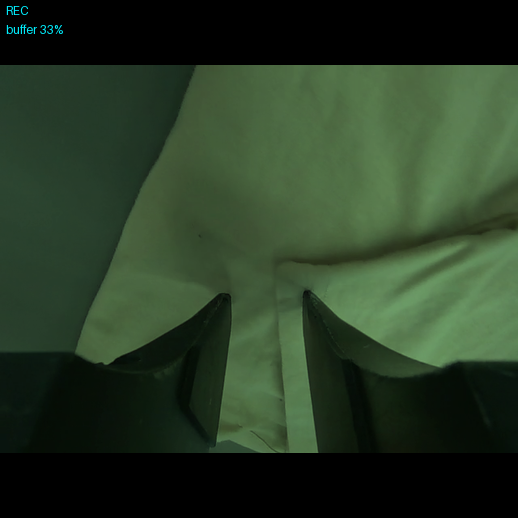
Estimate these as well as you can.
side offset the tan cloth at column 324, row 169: 22 mm to the right
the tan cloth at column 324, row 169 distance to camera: 118 mm
